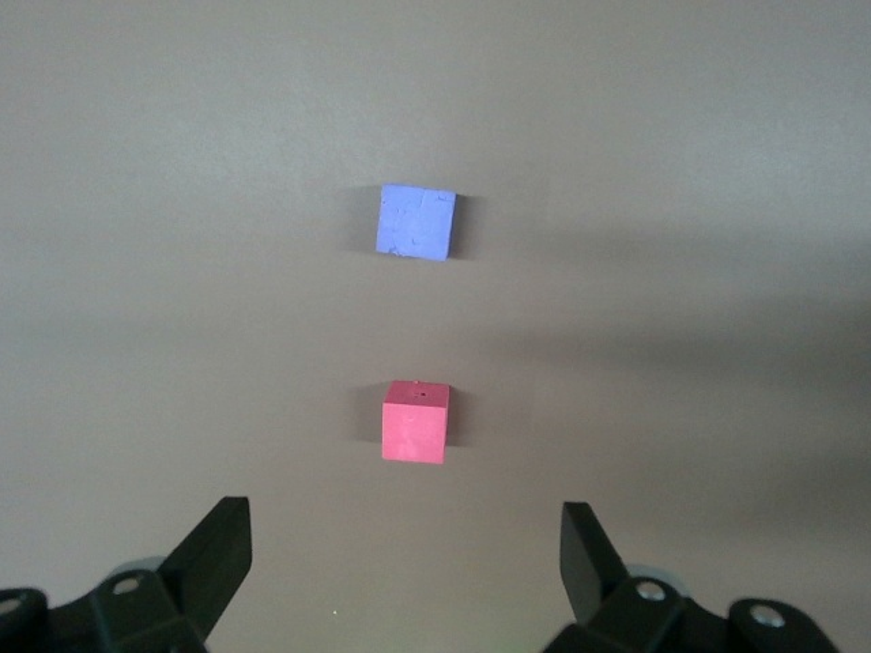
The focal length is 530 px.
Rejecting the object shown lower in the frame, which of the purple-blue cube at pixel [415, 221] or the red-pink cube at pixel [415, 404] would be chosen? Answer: the purple-blue cube
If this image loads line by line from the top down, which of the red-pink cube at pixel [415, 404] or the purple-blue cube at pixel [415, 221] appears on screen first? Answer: the purple-blue cube
